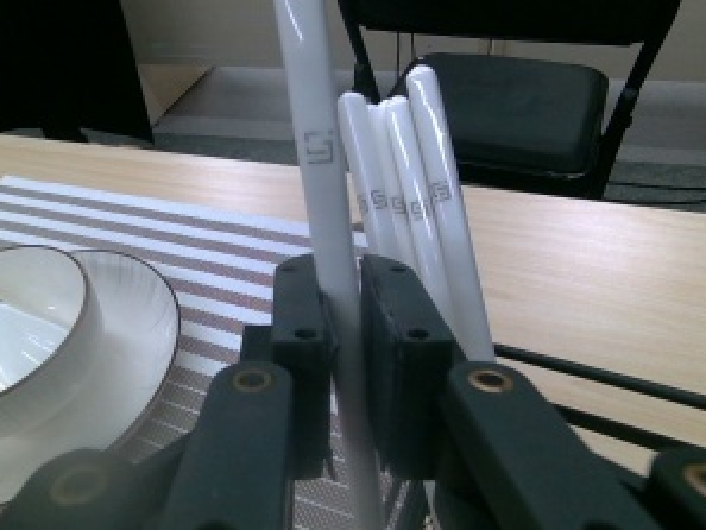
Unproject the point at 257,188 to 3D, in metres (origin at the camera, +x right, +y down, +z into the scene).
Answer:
(-0.084, -0.067, 0.447)

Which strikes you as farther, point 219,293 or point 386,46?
point 386,46

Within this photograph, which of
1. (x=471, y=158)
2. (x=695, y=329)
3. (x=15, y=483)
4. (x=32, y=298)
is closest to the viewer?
(x=15, y=483)

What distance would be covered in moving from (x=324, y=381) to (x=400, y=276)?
0.088 feet

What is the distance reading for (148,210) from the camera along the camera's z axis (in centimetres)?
43.3

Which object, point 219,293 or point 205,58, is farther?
point 205,58

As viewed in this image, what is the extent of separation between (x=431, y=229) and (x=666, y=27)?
71.6cm

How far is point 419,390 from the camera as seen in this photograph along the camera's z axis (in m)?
0.078

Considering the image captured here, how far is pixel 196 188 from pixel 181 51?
1.416 m

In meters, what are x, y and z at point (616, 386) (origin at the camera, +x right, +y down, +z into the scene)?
(0.140, 0.065, 0.294)

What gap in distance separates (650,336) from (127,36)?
1391mm

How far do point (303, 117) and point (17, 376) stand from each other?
27.5 centimetres

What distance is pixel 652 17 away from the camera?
0.675 m

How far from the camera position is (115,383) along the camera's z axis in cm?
30.7

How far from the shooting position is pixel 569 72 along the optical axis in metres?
1.040

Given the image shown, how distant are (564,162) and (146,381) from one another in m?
0.750

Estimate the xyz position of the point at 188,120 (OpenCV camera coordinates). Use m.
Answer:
(-0.626, -0.553, 1.907)

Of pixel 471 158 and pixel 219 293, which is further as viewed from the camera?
pixel 471 158

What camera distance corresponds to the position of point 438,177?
0.134 meters

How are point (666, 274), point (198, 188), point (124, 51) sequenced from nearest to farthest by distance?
point (666, 274) → point (198, 188) → point (124, 51)

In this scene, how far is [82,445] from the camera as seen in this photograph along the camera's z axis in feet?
0.905

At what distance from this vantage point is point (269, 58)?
1581 millimetres

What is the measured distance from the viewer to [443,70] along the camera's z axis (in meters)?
1.075
